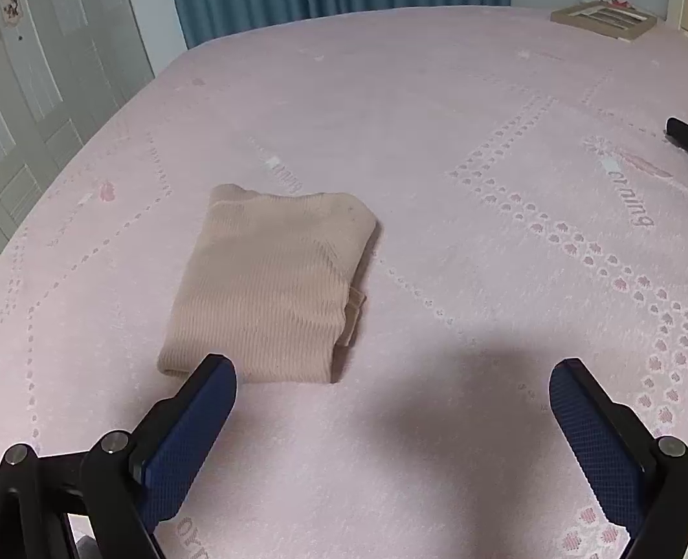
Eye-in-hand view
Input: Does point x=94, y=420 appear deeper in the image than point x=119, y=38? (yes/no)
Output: No.
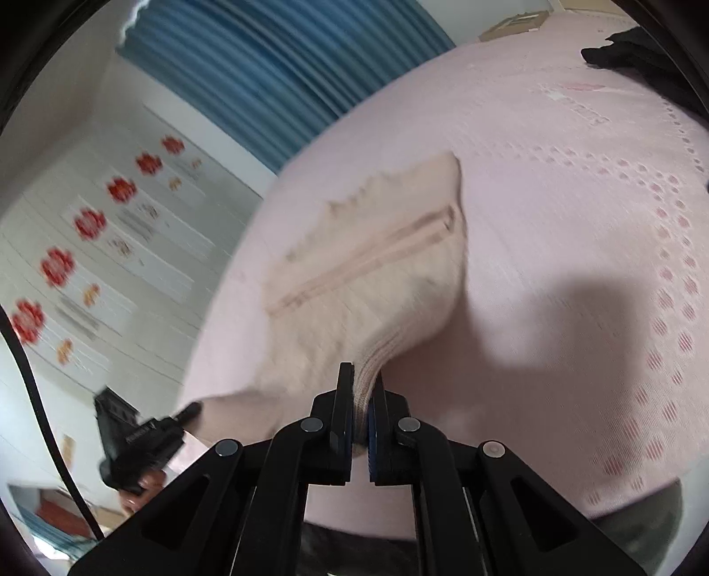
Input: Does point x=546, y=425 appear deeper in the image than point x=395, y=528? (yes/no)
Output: No.
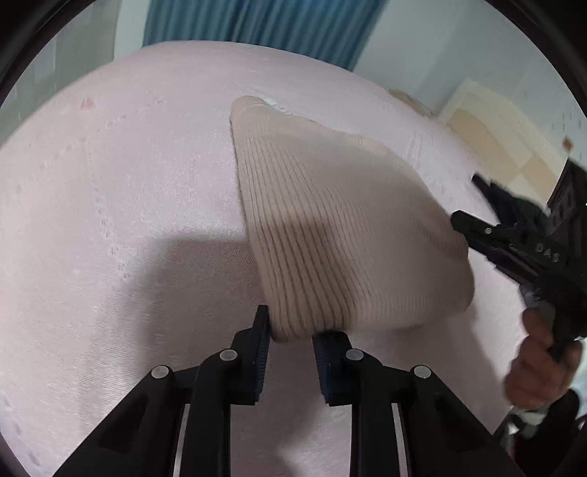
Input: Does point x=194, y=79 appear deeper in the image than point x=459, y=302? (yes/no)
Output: Yes.
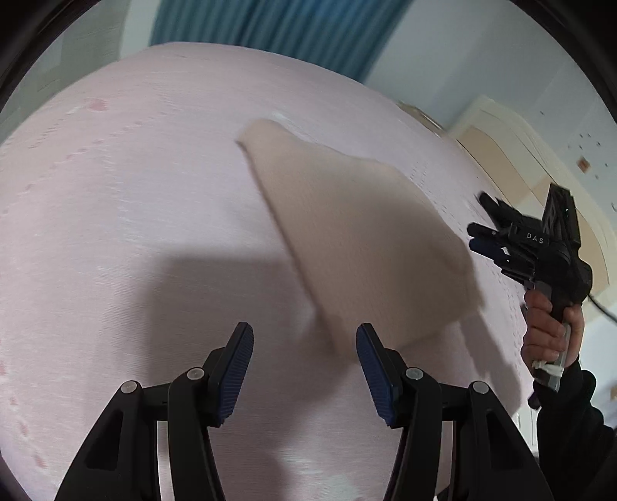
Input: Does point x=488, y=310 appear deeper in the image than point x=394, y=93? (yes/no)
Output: No.
